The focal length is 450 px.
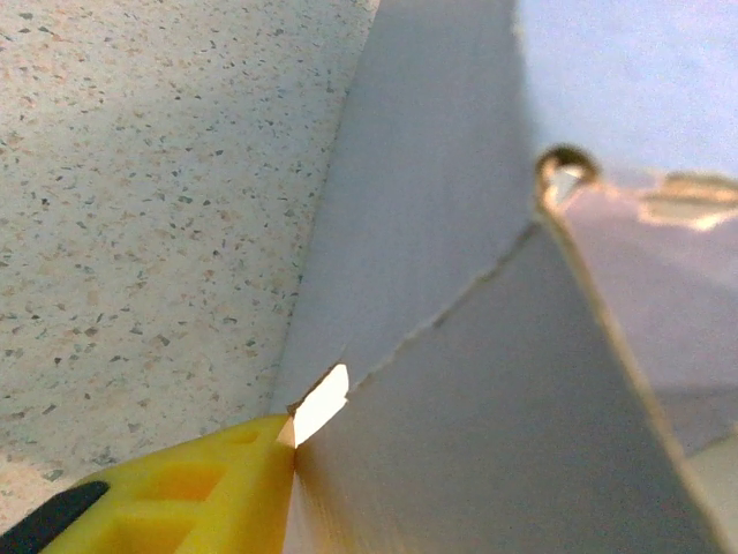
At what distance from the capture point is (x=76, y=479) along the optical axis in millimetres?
120

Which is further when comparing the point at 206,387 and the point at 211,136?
the point at 211,136

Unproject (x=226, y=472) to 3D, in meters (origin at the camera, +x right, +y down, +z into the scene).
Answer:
(-0.022, 0.030, 0.068)

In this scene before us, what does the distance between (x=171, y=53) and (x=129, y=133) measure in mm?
52

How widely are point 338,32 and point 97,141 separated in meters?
0.149

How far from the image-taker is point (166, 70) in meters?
0.196

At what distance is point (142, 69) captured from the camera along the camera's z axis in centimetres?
19.2

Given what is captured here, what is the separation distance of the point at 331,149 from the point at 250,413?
12.4 cm

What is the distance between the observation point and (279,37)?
0.234 meters

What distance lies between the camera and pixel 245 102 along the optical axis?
20.4cm

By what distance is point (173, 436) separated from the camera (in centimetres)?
13.3

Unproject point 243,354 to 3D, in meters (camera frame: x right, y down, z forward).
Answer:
(-0.042, 0.027, 0.152)

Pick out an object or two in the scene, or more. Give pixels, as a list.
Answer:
- grey-white panel [496,392]

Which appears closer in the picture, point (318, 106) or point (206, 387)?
point (206, 387)

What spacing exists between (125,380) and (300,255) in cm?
7.4

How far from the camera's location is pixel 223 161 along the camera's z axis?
18.5cm

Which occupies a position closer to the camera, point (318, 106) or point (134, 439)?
point (134, 439)

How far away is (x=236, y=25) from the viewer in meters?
0.226
